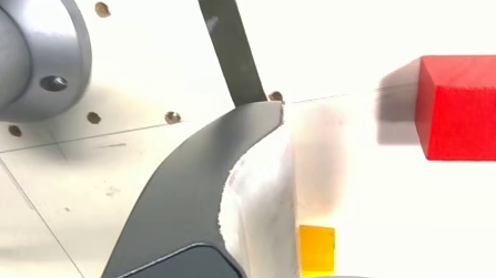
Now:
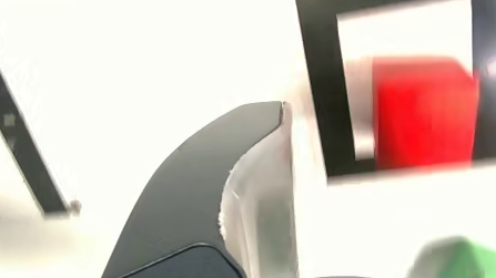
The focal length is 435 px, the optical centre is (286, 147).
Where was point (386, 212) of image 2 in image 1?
out of view
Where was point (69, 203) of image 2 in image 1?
[270, 92]
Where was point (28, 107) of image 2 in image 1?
out of view
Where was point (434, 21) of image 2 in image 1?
out of view
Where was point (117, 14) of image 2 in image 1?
out of view
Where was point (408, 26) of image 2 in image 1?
out of view
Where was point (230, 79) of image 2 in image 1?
out of view
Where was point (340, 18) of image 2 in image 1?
out of view
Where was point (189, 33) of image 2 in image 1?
out of view
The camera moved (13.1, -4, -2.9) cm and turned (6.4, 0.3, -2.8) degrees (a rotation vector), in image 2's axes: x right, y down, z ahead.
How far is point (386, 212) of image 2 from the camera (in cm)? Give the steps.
Same point in image 1: out of view, so can't triangulate
Depth ~ 25.1 cm
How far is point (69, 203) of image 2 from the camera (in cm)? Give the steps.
Same point in image 1: (270, 92)
Lens distortion: small
Without the rotation = (270, 92) rotated by (-6.4, -0.3, 2.8) degrees = (269, 140)
Disparity in x = 269 - 69 = 200 px
Pixels from centre = 269 - 286 = -17 px
Depth = (focal length * move right - pixels from centre * move ahead) / disparity = (435 * 13.1 - (-17) * (-2.9)) / 200 = (5698.5 - 49.3) / 200 = 5649.2 / 200 = 28.2 cm
